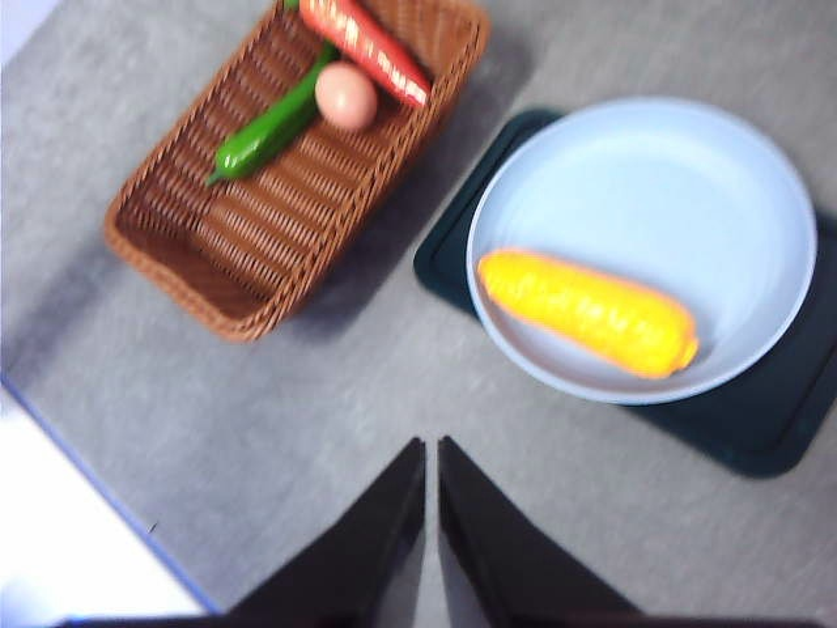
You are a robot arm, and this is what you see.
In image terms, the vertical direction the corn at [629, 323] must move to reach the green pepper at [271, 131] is up.
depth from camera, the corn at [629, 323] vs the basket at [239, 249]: closer
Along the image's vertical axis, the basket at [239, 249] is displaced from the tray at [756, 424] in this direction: up.
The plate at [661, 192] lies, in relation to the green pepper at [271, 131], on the right side of it in the image.
